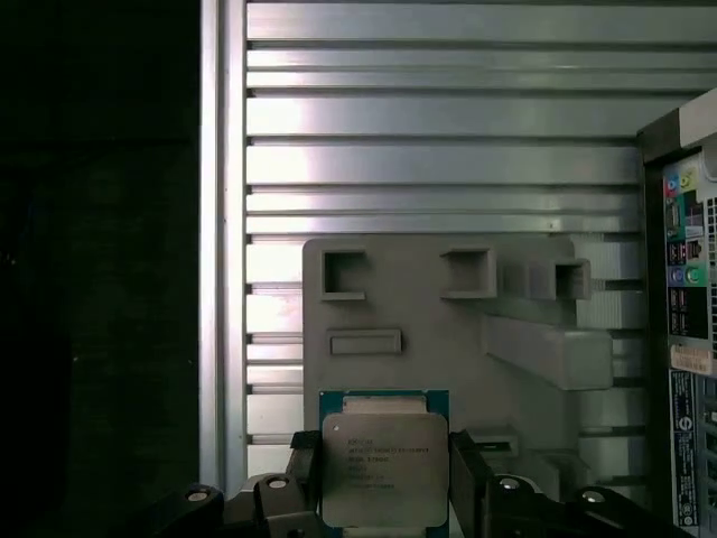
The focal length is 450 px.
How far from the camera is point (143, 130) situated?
1.183 metres

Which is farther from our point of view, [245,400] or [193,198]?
[193,198]

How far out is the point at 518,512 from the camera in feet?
0.328

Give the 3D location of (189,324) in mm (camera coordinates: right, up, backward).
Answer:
(-440, -134, -1173)

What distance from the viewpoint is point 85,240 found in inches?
46.41

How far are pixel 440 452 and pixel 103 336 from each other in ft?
4.079

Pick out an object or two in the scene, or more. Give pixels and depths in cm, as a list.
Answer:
- cpu (383,464): 14.8 cm

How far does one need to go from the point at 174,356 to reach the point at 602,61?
44.40 inches

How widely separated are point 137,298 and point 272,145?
978mm

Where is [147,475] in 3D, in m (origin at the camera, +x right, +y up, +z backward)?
(-0.549, -0.531, -1.157)

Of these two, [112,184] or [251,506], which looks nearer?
[251,506]

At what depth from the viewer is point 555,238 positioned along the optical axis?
1.174ft

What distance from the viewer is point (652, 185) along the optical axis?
0.347 meters

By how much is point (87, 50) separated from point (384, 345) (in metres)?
1.306

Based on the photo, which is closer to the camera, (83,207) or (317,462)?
(317,462)

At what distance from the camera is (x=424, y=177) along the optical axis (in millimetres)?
361

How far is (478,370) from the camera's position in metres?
0.351

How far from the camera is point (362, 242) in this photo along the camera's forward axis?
35.4 centimetres
